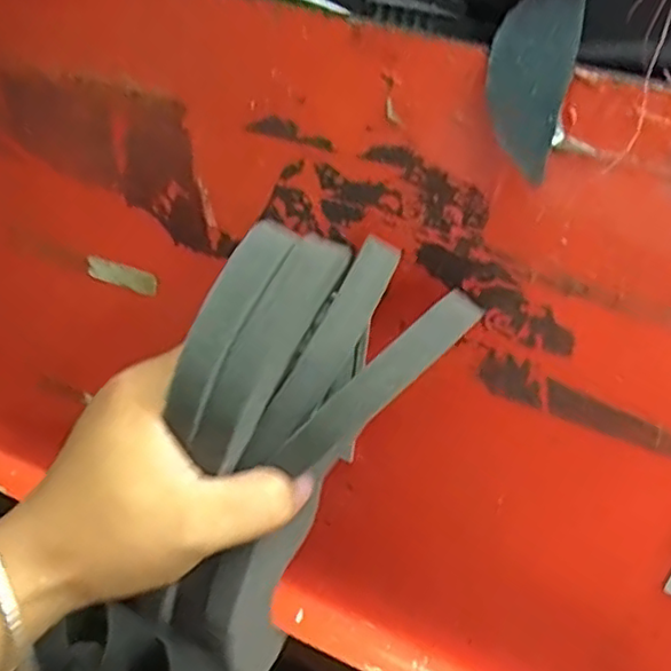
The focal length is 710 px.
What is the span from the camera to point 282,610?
41.8 centimetres

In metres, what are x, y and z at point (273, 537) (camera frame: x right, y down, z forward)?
(-0.025, 0.081, 0.284)

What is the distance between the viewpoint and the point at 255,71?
0.278 metres

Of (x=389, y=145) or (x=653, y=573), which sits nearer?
(x=389, y=145)

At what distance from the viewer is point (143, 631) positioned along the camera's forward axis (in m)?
0.472

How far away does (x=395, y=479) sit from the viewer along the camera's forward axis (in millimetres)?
354

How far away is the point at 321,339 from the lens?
0.257m

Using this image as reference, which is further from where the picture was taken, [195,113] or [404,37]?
[195,113]

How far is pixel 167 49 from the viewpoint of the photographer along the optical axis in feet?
0.958

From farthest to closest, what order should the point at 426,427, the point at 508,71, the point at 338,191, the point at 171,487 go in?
the point at 426,427, the point at 338,191, the point at 171,487, the point at 508,71

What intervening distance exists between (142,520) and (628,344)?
18.6 centimetres

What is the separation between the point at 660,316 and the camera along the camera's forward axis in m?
0.247

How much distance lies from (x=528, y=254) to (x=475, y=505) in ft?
0.462

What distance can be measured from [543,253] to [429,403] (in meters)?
0.087

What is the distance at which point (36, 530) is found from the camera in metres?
0.258

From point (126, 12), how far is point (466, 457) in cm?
23.8

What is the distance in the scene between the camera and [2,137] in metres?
0.371

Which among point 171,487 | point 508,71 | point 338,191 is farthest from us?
point 338,191

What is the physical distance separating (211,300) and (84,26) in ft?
0.482

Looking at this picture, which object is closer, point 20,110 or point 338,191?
point 338,191

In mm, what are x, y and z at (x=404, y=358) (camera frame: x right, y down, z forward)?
(24, 8, 246)

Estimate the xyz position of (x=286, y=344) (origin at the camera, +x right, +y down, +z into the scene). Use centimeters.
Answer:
(-1.7, 0.3, 25.3)
